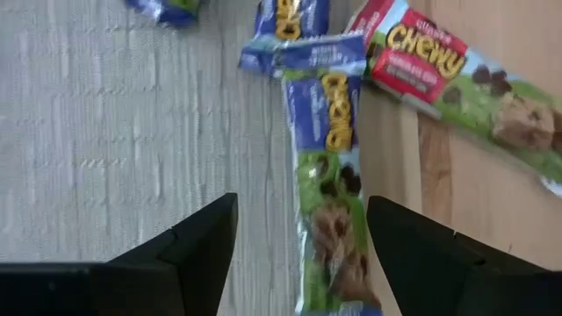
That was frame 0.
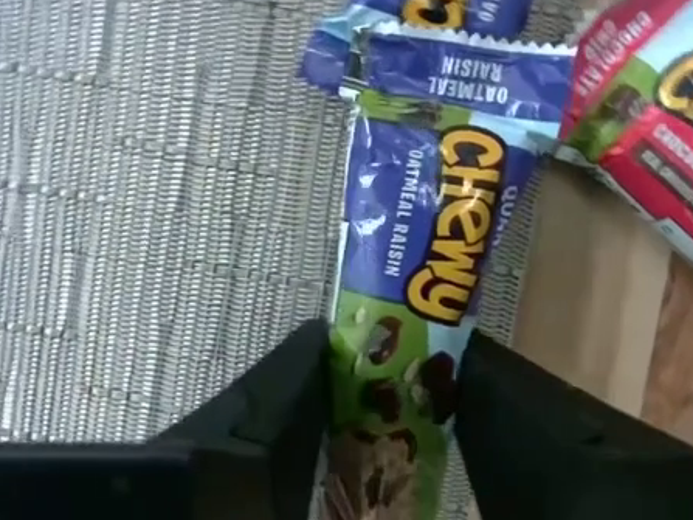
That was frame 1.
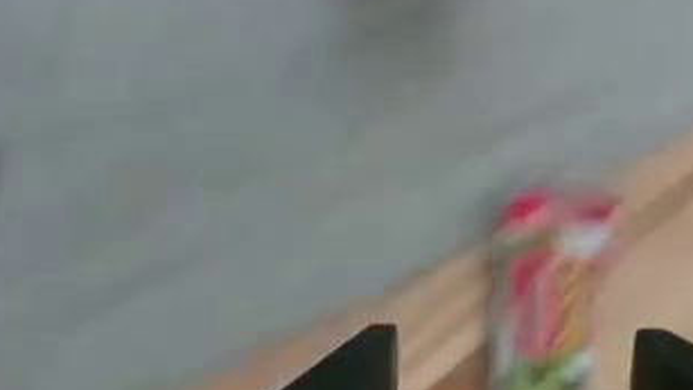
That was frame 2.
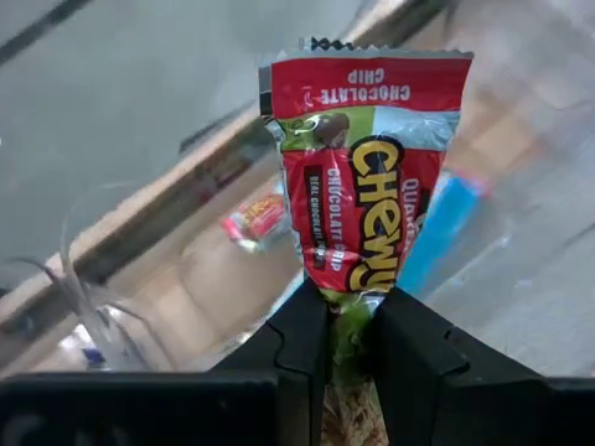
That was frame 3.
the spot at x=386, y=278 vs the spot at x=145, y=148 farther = spot at x=145, y=148
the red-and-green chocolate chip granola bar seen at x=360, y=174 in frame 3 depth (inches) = 3.2
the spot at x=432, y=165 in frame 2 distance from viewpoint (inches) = 8.3
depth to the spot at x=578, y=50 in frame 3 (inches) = 12.3
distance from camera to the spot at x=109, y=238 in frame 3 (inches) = 11.8
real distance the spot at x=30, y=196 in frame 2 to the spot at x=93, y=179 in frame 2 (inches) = 0.5
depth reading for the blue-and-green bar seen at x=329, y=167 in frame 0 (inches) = 4.6
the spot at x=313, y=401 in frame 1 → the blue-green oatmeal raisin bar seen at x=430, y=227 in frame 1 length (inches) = 1.4
